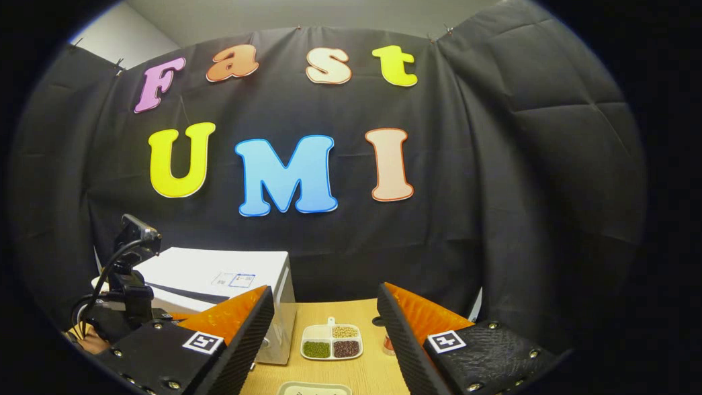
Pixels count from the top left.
Prompt: How far away from the viewer does pixel (453, 95) sit?
A) 463 millimetres B) 293 millimetres C) 185 millimetres D) 732 millimetres
Response: D

Prompt: Tell me the distance from the viewpoint to pixel (373, 318).
A) 889 millimetres B) 551 millimetres C) 1434 millimetres D) 342 millimetres
Response: B

Prompt: What's the distance between pixel (192, 260) and pixel (392, 209)?
A) 952 millimetres B) 2010 millimetres C) 1383 millimetres D) 656 millimetres
Response: D

Prompt: Compute the depth of pixel (432, 226) in camera coordinates.
A) 773 millimetres B) 1358 millimetres C) 2385 millimetres
Response: A

Prompt: Give me the direct distance from pixel (432, 226) to pixel (373, 318).
A) 432 millimetres B) 200 millimetres C) 43 millimetres D) 92 millimetres
Response: A

Prompt: Depth reading at pixel (392, 209)?
A) 183 millimetres B) 745 millimetres C) 1505 millimetres D) 369 millimetres
Response: B

